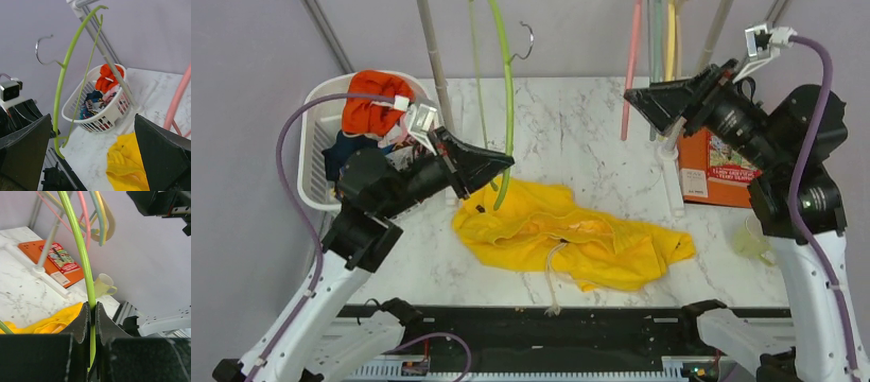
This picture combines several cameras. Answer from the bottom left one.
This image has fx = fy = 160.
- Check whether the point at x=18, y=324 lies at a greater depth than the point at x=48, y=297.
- no
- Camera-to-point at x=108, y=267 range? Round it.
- 0.88 meters
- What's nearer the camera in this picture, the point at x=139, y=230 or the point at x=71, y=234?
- the point at x=139, y=230
